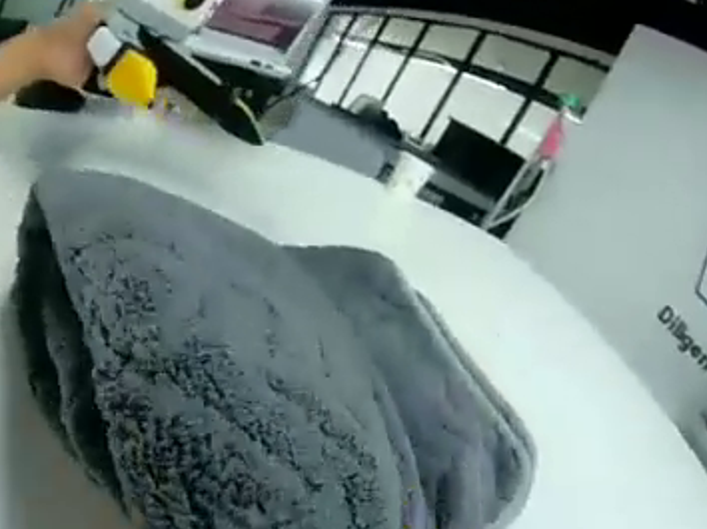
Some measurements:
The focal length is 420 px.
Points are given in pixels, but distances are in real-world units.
From the spot at (506, 274) to the spot at (12, 444) it is 87.3 centimeters.
The distance from the camera to the spot at (528, 56) exceeds that to the spot at (506, 274) by 294.4 centimeters.
In camera coordinates, the spot at (396, 220) has a depth of 73.9 centimeters.
The distance from the spot at (528, 56) to the spot at (410, 228) is 414.4 centimeters.
The camera's distance to the spot at (12, 444) comes out to 10.4 centimeters.
From the lens, the spot at (410, 228) is about 74.2 centimeters away.
The spot at (14, 154) sits 31.6 centimeters from the camera.
